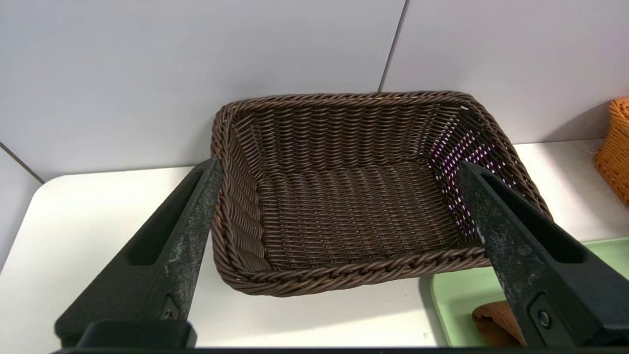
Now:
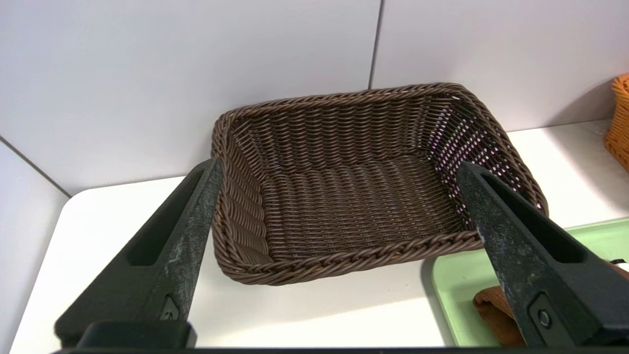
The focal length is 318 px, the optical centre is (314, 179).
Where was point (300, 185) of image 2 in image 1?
[298, 186]
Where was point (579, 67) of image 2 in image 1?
[581, 87]
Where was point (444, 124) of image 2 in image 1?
[449, 133]
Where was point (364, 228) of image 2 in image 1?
[364, 235]
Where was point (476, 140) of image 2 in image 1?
[483, 153]
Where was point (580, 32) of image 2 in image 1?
[589, 53]
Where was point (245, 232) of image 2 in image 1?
[243, 234]
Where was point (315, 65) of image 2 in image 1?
[327, 62]
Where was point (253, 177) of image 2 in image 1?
[250, 174]
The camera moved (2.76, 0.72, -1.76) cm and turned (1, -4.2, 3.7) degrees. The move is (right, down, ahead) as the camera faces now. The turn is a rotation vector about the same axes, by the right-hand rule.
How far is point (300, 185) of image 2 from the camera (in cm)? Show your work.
Same point in image 1: (298, 186)
Lens distortion: small
Corrected for the turn = (298, 186) rotated by (-1, 4.2, -3.7) degrees = (322, 192)
Shift in x = 322 - 300 = 22 px
Pixels from centre = 322 - 314 = 8 px
Depth = (focal length * move right - pixels from centre * move ahead) / shift = (318 * 2.76 - 8 * (-1.76)) / 22 = (877.68 - (-14.08)) / 22 = 891.76 / 22 = 40.5 cm
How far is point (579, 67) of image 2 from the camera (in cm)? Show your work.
Same point in image 1: (581, 87)
Lens distortion: small
Corrected for the turn = (581, 87) rotated by (-1, 4.2, -3.7) degrees = (615, 68)
Shift in x = 615 - 579 = 36 px
Pixels from centre = 615 - 314 = 301 px
Depth = (focal length * move right - pixels from centre * move ahead) / shift = (318 * 2.76 - 301 * (-1.76)) / 36 = (877.68 - (-529.76)) / 36 = 1407.44 / 36 = 39.1 cm
